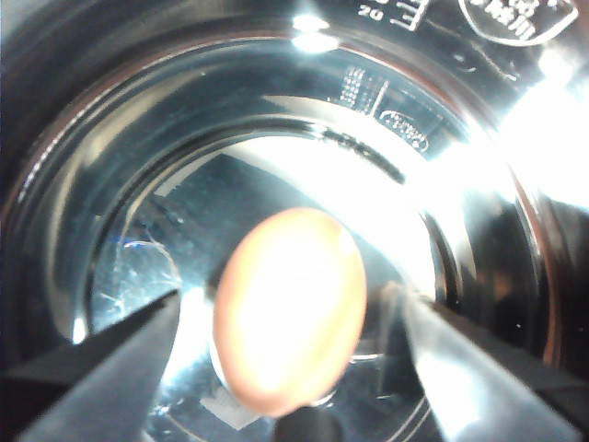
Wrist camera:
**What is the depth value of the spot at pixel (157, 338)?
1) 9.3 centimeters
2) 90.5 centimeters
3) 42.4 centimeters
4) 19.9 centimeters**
1) 9.3 centimeters

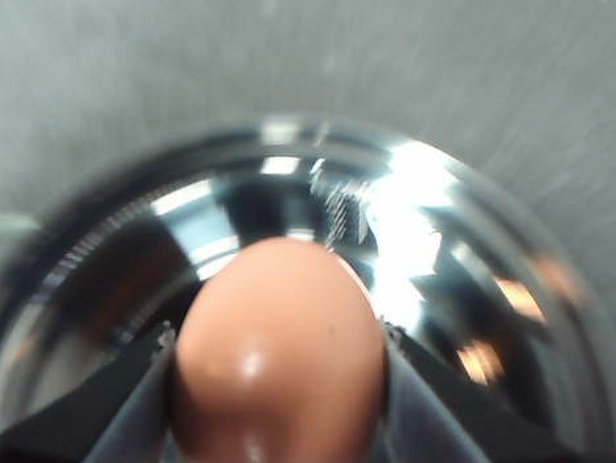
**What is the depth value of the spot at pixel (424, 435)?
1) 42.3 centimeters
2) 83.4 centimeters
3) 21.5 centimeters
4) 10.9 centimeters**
4) 10.9 centimeters

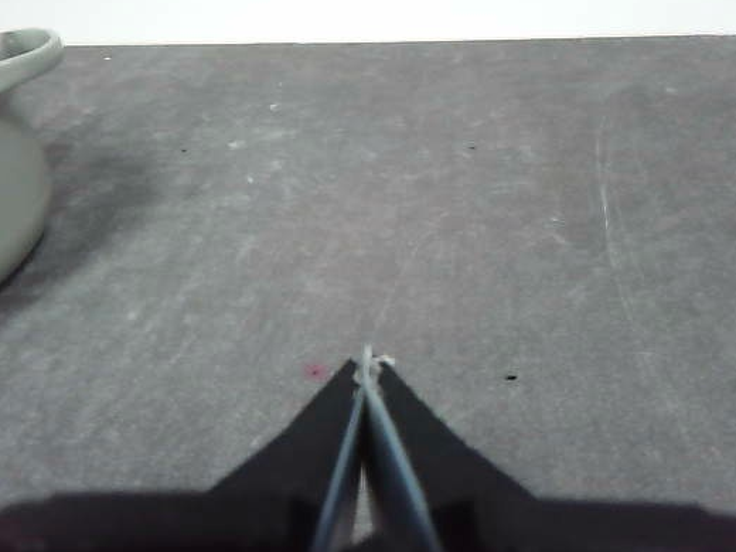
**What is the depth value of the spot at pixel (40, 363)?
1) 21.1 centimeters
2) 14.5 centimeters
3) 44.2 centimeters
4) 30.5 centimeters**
4) 30.5 centimeters

